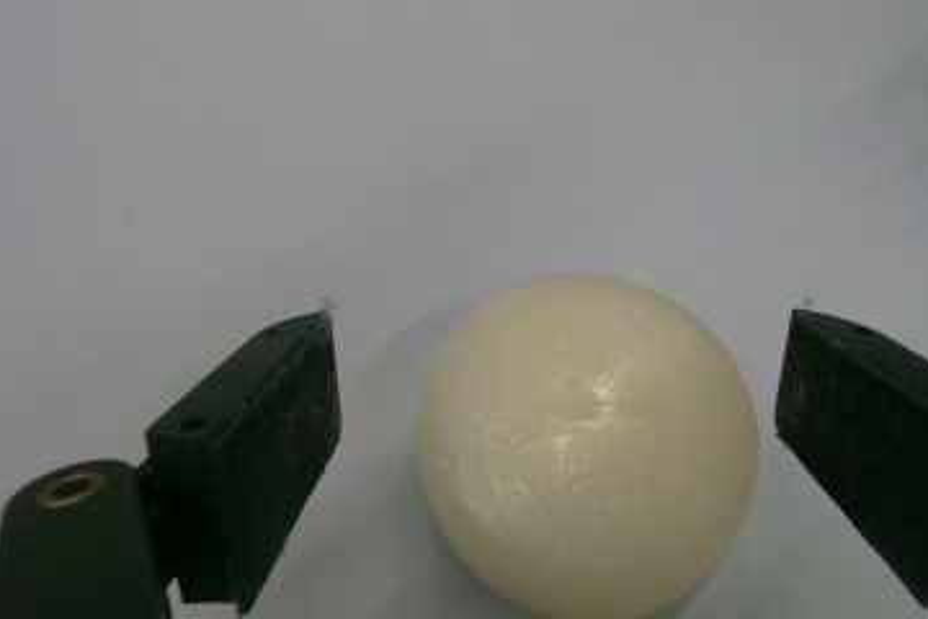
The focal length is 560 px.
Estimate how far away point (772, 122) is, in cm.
19.6
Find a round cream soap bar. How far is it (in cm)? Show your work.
Location: (589, 432)
Edges: (418, 447), (756, 447)
Span in pixels = 756 - 418 = 338 px
True span: about 6.3 cm
Distance = focal length * true span / span in pixels = 560 * 6.3 / 338 = 10.4 cm
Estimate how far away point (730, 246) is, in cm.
16.7
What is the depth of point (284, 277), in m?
0.158
